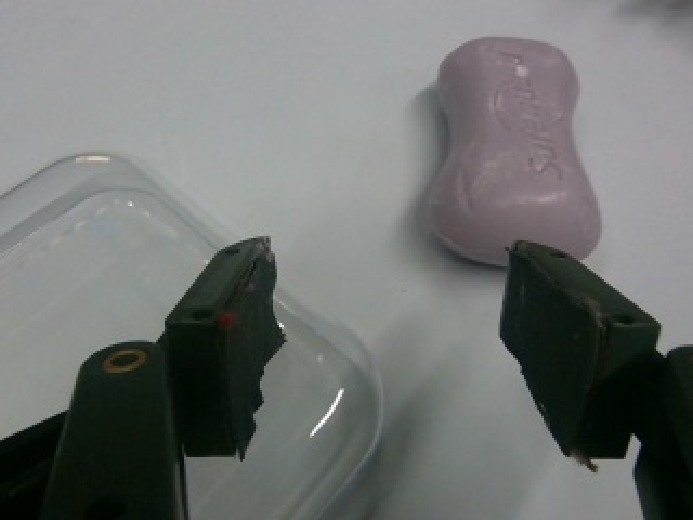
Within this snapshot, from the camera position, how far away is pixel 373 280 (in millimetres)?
153

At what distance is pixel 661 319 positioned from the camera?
14.8cm

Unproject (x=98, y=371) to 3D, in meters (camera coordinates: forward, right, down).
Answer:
(0.066, -0.035, 0.016)

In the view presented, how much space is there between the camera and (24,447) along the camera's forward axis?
0.063m

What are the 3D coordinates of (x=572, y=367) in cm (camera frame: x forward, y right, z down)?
(7.6, 3.7, 1.7)

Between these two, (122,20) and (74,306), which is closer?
(74,306)

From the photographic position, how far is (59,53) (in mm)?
205

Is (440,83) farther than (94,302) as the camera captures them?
Yes

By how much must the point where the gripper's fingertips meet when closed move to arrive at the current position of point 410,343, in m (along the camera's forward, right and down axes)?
(0.029, 0.010, 0.018)

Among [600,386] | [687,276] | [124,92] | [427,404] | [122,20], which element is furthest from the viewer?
[122,20]

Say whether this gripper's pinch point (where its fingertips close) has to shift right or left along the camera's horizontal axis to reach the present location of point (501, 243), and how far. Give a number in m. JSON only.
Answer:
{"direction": "right", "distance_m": 0.035}

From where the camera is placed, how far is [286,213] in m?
0.165

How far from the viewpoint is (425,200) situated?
0.169 metres

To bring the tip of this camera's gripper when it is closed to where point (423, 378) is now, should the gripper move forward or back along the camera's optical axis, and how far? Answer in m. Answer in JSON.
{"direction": "forward", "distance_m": 0.024}

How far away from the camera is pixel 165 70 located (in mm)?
201

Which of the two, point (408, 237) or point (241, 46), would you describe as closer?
point (408, 237)

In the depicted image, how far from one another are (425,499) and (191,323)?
0.283 ft

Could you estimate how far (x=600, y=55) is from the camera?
0.698ft

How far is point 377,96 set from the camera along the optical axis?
7.70 inches

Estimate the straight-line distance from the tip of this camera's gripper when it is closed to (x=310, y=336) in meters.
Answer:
0.039

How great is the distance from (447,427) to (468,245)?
5.2 cm

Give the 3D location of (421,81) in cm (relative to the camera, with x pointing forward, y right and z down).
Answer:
(20.1, 3.2, -7.6)

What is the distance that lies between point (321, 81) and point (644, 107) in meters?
0.136

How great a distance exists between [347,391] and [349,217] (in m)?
0.060

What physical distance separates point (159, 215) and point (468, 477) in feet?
0.422

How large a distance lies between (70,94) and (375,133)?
0.417ft

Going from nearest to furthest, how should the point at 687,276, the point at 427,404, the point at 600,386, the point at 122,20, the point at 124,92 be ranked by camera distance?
the point at 600,386 → the point at 427,404 → the point at 687,276 → the point at 124,92 → the point at 122,20
